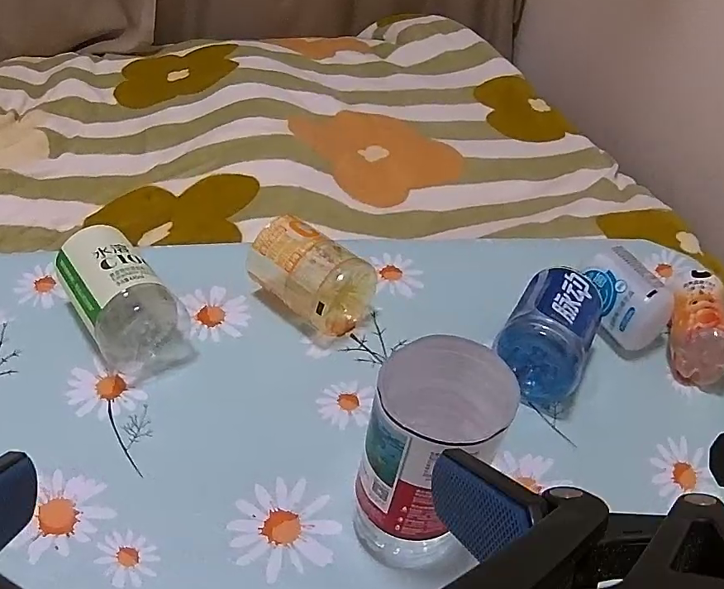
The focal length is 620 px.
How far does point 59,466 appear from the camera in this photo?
1.078ft

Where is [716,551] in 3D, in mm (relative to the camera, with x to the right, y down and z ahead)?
(62, 41, 84)

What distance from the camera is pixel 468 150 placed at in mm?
1031

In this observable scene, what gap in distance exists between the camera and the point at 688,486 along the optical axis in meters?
0.385

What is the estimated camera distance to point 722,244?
0.976 metres

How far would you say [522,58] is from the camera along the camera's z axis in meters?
1.499

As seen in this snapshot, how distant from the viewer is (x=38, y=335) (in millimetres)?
407

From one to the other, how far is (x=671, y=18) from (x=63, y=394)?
1.150 meters

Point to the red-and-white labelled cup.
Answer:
(425, 455)

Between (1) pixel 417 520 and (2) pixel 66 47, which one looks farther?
(2) pixel 66 47

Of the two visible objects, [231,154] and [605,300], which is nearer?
[605,300]

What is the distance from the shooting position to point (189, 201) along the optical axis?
0.847 m

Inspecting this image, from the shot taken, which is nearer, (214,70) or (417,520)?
(417,520)

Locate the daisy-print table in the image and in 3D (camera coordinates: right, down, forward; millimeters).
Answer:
[214, 471], at (-85, 105, 345)

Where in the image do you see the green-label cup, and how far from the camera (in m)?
(123, 298), 0.371 m

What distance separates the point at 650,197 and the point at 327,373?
0.693 metres

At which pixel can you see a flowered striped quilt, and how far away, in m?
(247, 141), 0.949 m

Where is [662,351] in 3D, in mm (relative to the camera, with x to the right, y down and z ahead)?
(262, 45, 487)

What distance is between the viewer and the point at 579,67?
4.215 ft

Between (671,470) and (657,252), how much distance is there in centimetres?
27.2

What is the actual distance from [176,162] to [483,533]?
91.1 cm
